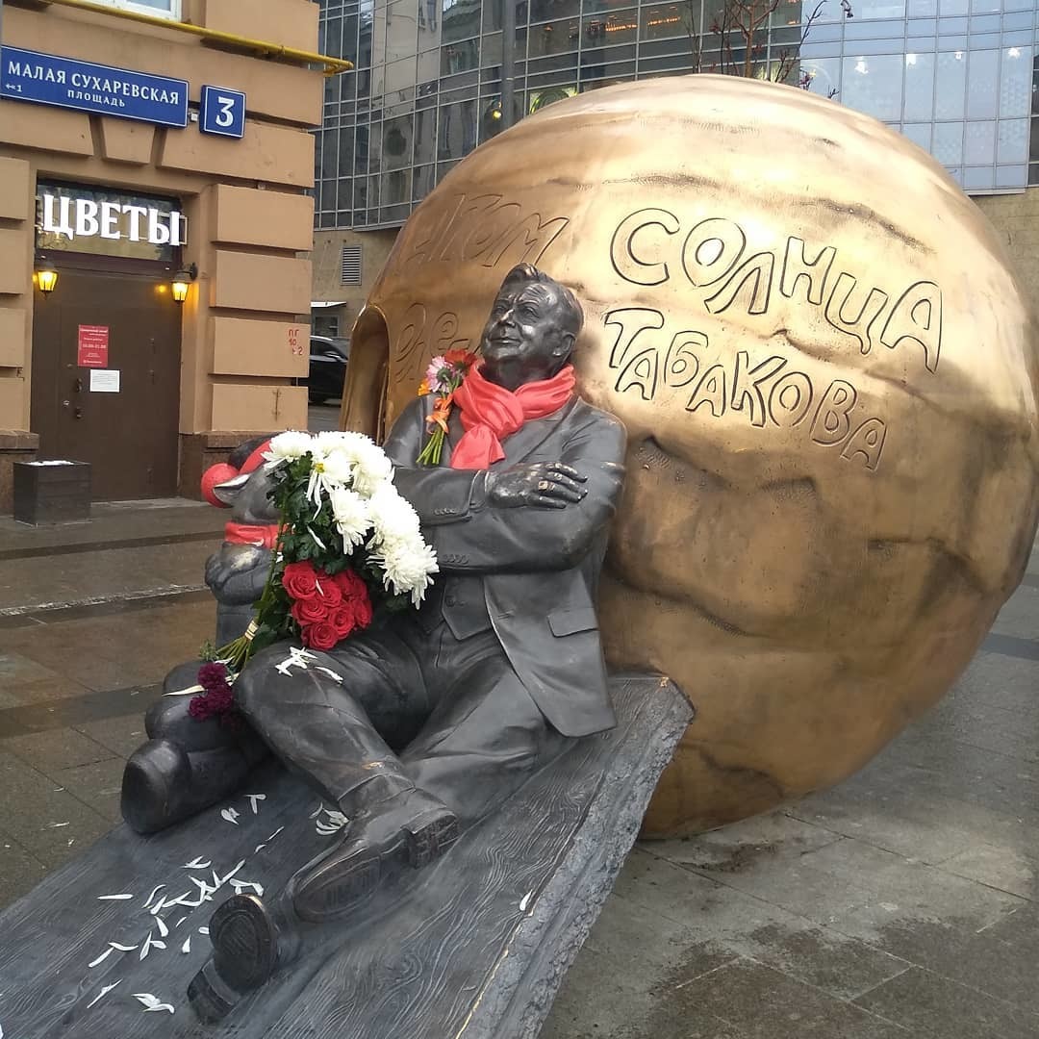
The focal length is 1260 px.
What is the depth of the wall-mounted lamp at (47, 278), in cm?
1252.3
